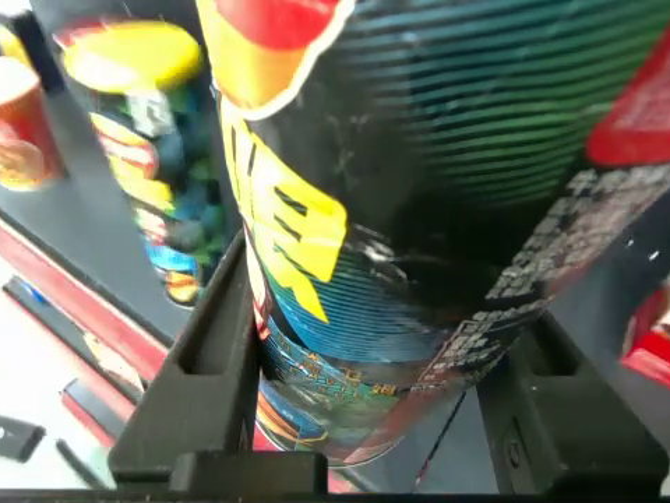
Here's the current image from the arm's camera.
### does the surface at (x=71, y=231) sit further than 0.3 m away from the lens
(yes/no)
yes

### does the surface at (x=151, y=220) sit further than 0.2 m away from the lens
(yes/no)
yes

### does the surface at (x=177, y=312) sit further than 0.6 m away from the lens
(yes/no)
no

